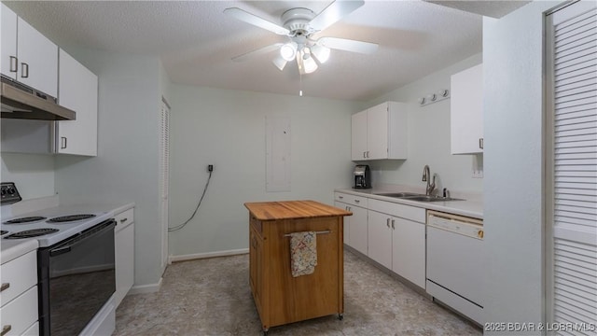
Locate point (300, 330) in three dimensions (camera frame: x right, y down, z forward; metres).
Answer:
(0.02, 1.24, 1.93)

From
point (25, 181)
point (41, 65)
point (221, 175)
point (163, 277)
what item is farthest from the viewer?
point (221, 175)

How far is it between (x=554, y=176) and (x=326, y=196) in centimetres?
310

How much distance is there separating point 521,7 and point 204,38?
2129mm

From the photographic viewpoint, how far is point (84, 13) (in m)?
1.82

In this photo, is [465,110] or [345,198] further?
[345,198]

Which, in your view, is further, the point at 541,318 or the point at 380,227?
the point at 380,227

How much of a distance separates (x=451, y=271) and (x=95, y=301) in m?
2.63

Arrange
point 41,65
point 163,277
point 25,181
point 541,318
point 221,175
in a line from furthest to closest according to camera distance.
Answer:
point 221,175 → point 163,277 → point 25,181 → point 41,65 → point 541,318

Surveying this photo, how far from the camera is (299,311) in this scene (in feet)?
6.29

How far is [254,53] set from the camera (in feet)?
6.70

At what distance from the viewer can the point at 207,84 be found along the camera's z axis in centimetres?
339

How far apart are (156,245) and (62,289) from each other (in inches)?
48.5

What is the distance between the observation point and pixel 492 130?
4.16ft

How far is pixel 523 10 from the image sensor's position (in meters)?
1.13

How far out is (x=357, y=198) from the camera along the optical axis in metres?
3.43

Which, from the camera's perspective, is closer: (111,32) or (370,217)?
(111,32)

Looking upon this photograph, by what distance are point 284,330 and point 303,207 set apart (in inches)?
37.5

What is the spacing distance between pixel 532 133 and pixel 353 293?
2.02 m

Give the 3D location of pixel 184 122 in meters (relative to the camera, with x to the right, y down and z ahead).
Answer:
(-1.54, -0.61, 3.41)

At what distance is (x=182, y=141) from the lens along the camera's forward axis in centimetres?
341

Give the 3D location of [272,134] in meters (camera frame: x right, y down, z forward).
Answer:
(-0.39, -0.50, 3.80)

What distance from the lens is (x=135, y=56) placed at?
8.14ft
